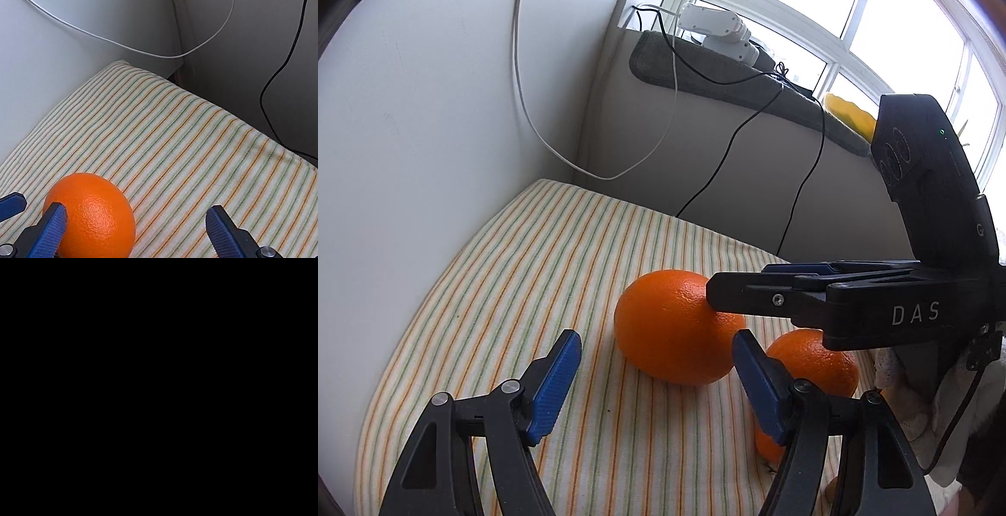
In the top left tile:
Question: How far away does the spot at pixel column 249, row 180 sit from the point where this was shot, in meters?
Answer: Looks like 0.157 meters.

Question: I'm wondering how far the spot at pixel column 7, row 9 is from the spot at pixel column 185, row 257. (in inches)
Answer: Approximately 11.1 inches.

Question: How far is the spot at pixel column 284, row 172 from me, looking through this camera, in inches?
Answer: About 6.1 inches.

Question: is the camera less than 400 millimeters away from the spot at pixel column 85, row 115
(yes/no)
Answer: yes

